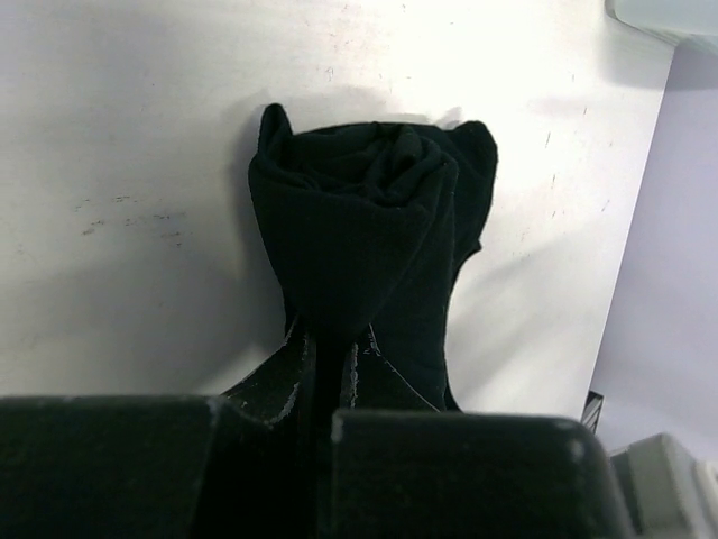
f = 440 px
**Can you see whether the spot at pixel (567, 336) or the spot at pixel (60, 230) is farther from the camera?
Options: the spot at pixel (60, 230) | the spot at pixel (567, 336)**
the spot at pixel (567, 336)

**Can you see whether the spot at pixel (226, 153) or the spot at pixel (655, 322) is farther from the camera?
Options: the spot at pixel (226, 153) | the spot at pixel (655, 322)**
the spot at pixel (655, 322)

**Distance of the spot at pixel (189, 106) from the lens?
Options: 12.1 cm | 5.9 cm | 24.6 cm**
12.1 cm

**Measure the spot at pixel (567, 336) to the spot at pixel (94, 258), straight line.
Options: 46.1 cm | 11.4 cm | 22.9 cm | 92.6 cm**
46.1 cm

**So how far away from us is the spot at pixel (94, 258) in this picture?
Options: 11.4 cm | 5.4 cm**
11.4 cm

